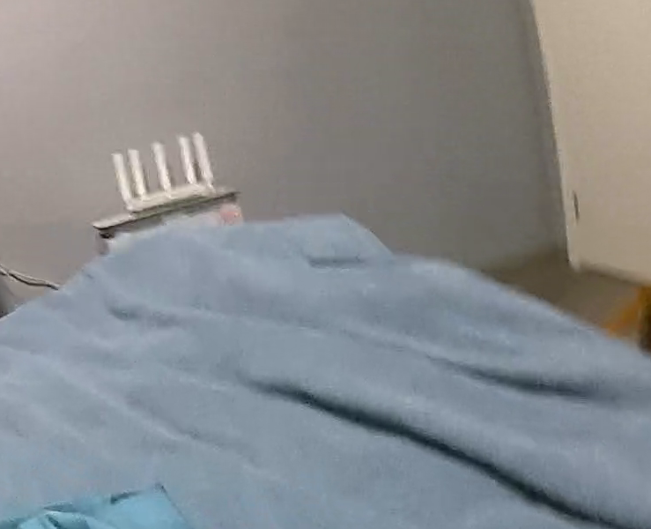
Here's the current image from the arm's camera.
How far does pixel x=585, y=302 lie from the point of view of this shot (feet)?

7.4 feet

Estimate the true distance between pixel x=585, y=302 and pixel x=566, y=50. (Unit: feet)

3.4 feet

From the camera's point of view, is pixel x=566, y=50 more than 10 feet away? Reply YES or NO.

NO

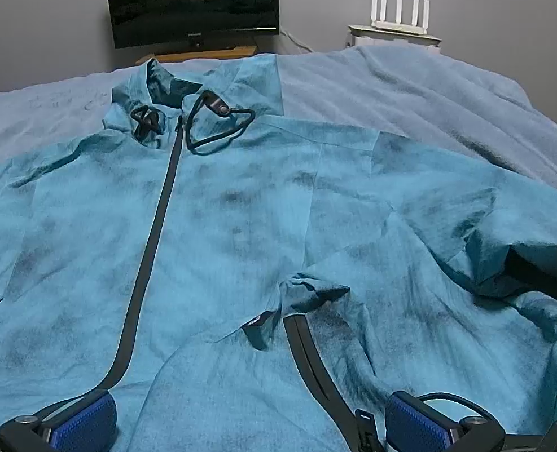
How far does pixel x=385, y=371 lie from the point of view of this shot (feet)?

0.8 feet

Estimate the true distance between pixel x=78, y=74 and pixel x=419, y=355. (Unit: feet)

7.5 feet

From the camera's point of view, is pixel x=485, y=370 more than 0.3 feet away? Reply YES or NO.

YES

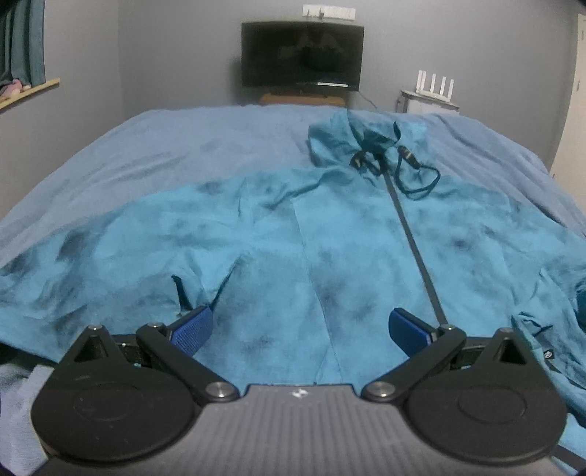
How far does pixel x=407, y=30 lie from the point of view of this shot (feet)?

4.4 feet

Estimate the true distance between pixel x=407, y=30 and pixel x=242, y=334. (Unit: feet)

6.8 feet

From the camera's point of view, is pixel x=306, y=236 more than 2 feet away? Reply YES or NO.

NO

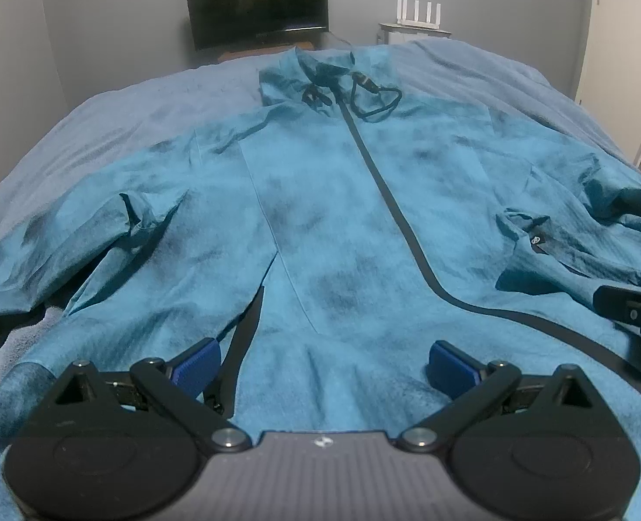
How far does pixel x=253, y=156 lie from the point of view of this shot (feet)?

1.4 feet

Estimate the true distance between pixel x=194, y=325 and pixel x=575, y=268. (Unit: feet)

1.2 feet

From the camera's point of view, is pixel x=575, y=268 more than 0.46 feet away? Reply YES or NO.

YES

